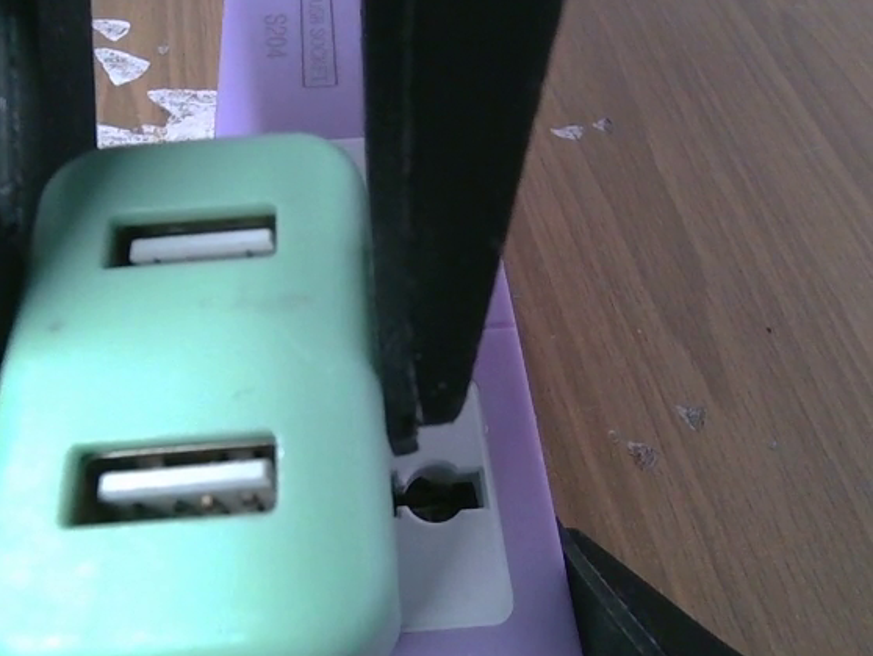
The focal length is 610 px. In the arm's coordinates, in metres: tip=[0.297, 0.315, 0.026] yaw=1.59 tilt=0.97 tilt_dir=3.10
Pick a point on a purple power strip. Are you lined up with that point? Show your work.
Purple power strip: pixel (290, 60)
Spot straight below the gripper: (377, 566)
Error right in the picture ≈ -0.018 m
Error up in the picture ≈ 0.095 m
Picture right, in the arm's axes = (cos(yaw), sin(yaw)) = (cos(1.59), sin(1.59)) = (-0.019, 1.000)
Picture up, in the arm's axes = (-sin(yaw), cos(yaw)) = (-1.000, -0.019)
Move = error right × picture right + error up × picture up = -0.018 × (-0.019, 1.000) + 0.095 × (-1.000, -0.019) = (-0.095, -0.020) m
Target = tip + move = (0.297, 0.315) + (-0.095, -0.020) = (0.202, 0.295) m
Distance to move = √((-0.095)² + (-0.020)²) = 0.097 m
Lined up (within 0.02 m)? 0.097 ≥ 0.02, so no
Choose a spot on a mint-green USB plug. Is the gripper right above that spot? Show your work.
Mint-green USB plug: pixel (182, 525)
Spot straight below the gripper: (377, 566)
Error right in the picture ≈ -0.016 m
Error up in the picture ≈ -0.010 m, ignoring height (the point only appears above the landing spot because of the viewpoint)
Picture right, in the arm's axes = (cos(yaw), sin(yaw)) = (cos(1.59), sin(1.59)) = (-0.019, 1.000)
Picture up, in the arm's axes = (-sin(yaw), cos(yaw)) = (-1.000, -0.019)
Move = error right × picture right + error up × picture up = -0.016 × (-0.019, 1.000) + (-0.010) × (-1.000, -0.019) = (0.010, -0.016) m
Target = tip + move = (0.297, 0.315) + (0.010, -0.016) = (0.307, 0.299) m
Distance to move = √(0.010² + (-0.016)²) = 0.019 m
Lined up (within 0.02 m)? 0.019 < 0.02, so yes
